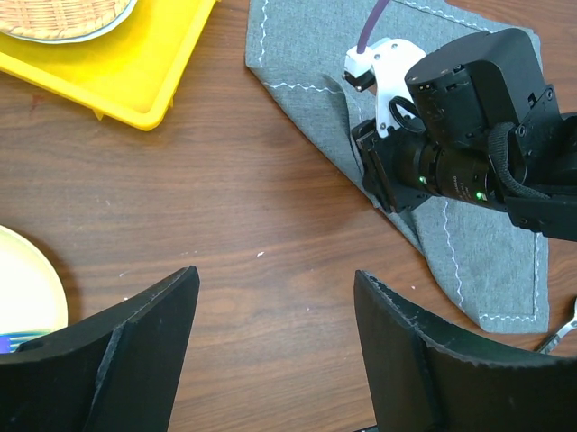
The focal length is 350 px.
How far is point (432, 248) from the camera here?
486 millimetres

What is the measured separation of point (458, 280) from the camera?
493mm

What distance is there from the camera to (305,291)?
16.76 inches

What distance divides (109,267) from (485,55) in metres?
0.374

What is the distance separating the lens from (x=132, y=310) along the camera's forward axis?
0.096m

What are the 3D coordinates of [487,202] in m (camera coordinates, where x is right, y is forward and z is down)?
(0.135, 0.244, -0.012)

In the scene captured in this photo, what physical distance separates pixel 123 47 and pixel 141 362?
1.328 feet

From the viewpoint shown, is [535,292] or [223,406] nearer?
[223,406]

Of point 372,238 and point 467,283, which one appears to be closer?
point 372,238

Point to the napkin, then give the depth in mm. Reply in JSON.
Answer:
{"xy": [297, 54], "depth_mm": 455}

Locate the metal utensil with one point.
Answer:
[567, 328]

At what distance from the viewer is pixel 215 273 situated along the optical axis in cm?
39.7

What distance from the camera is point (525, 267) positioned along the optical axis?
53.2 cm

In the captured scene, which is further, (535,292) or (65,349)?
(535,292)

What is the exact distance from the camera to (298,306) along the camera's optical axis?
0.421 metres

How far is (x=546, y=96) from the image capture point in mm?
215

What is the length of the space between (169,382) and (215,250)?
11.40 inches

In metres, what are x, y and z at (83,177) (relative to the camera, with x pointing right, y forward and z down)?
(-0.222, 0.367, -0.043)

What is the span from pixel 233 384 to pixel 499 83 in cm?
37.4
